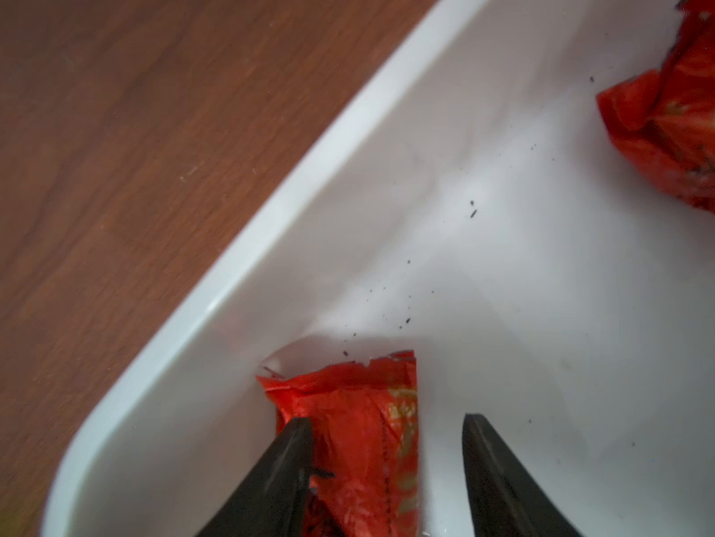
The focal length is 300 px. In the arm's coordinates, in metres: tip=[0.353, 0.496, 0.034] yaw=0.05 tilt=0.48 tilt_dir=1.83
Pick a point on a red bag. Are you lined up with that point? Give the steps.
Red bag: pixel (360, 403)
Going straight down, the gripper lands at: (393, 437)
Offset right in the image ≈ -0.009 m
Offset up in the image ≈ 0.010 m
Image right, in the arm's axes = (cos(yaw), sin(yaw)) = (cos(0.05), sin(0.05)) = (0.999, 0.050)
Image up, in the arm's axes = (-sin(yaw), cos(yaw)) = (-0.050, 0.999)
Move = offset right · image right + offset up · image up = -0.009 · (0.999, 0.050) + 0.010 · (-0.050, 0.999) = (-0.009, 0.010) m
New position = tip + move = (0.353, 0.496) + (-0.009, 0.010) = (0.344, 0.506) m
Length of the move = √((-0.009)² + 0.010²) = 0.013 m
Lined up (within 0.02 m)? 0.013 < 0.02, so yes
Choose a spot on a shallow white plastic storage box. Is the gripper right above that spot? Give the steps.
Shallow white plastic storage box: pixel (623, 325)
Going straight down, the gripper lands at: (393, 437)
Offset right in the image ≈ 0.076 m
Offset up in the image ≈ 0.032 m
Image right, in the arm's axes = (cos(yaw), sin(yaw)) = (cos(0.05), sin(0.05)) = (0.999, 0.050)
Image up, in the arm's axes = (-sin(yaw), cos(yaw)) = (-0.050, 0.999)
Move = offset right · image right + offset up · image up = 0.076 · (0.999, 0.050) + 0.032 · (-0.050, 0.999) = (0.074, 0.036) m
New position = tip + move = (0.353, 0.496) + (0.074, 0.036) = (0.427, 0.532) m
Length of the move = √(0.074² + 0.036²) = 0.082 m
Lined up (within 0.02 m)? 0.082 ≥ 0.02, so no
